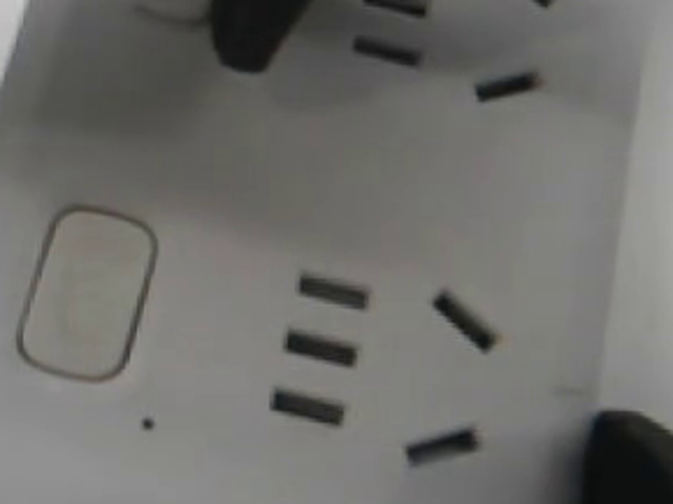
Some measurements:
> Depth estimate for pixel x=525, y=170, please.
12.2 cm
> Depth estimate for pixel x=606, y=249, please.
12.2 cm
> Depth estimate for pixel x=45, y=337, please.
10.7 cm
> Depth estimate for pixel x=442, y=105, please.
12.3 cm
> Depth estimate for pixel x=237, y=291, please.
11.2 cm
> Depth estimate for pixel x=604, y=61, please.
12.8 cm
